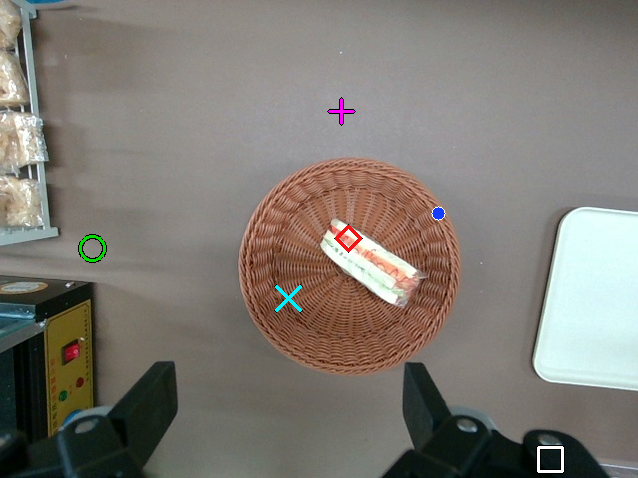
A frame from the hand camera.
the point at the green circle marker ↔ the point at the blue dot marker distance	50.2 centimeters
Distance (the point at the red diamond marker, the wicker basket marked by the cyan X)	13.5 centimeters
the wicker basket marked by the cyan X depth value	56.7 centimeters
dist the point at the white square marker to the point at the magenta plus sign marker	50.9 centimeters
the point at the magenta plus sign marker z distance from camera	53.9 centimeters
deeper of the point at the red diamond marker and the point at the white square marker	the point at the red diamond marker
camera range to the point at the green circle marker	57.5 centimeters
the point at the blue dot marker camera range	50.0 centimeters
